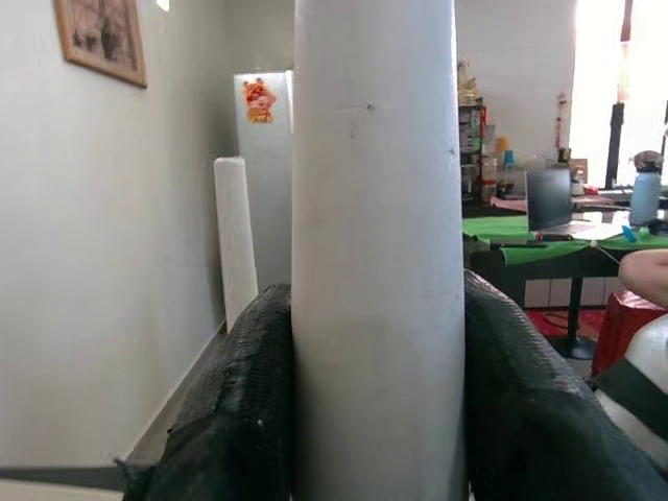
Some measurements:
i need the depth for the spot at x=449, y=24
2.8 inches
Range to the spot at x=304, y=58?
2.8 inches
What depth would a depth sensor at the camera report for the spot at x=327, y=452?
2.7 inches
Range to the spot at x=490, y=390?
2.5 inches
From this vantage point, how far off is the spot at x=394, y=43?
2.6 inches
